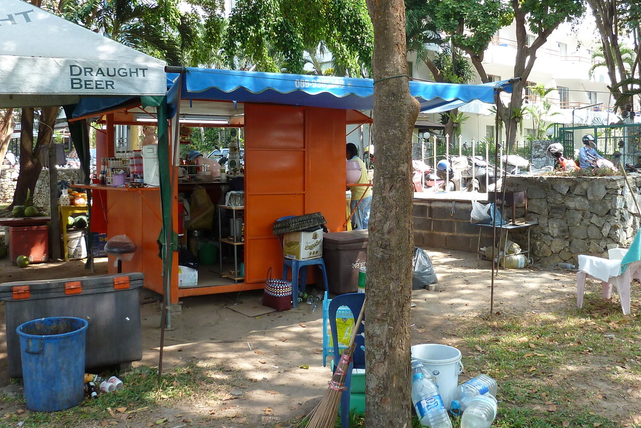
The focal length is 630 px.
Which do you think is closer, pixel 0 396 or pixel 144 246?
pixel 0 396

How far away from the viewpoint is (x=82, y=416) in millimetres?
4305

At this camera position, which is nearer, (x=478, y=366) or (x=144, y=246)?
(x=478, y=366)

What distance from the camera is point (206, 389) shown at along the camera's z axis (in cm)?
476

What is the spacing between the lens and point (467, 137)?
34.8 meters

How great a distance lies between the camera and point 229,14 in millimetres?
12920

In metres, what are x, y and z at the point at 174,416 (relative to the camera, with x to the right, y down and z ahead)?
(-0.96, 1.33, 4.29)

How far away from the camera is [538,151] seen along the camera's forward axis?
16.7m

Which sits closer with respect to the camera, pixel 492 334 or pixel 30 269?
pixel 492 334

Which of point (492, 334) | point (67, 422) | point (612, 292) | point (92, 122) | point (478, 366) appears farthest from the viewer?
point (92, 122)

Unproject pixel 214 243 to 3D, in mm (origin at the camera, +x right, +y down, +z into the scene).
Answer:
(-1358, 378, 8245)

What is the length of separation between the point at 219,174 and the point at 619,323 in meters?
5.04

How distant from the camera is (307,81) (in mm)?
6250

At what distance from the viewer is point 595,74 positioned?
44763 millimetres

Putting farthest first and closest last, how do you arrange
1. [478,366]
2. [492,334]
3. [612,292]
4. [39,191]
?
[39,191] → [612,292] → [492,334] → [478,366]

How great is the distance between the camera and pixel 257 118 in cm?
720

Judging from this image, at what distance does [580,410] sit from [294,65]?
9355mm

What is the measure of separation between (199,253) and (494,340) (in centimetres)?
406

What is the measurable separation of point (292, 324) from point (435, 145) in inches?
244

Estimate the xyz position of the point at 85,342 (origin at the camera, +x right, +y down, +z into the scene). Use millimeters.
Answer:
(-1715, 935, 4792)

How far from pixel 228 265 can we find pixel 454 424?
15.7ft

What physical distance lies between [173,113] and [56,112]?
24.3 feet

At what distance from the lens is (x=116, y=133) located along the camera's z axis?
8.75 m
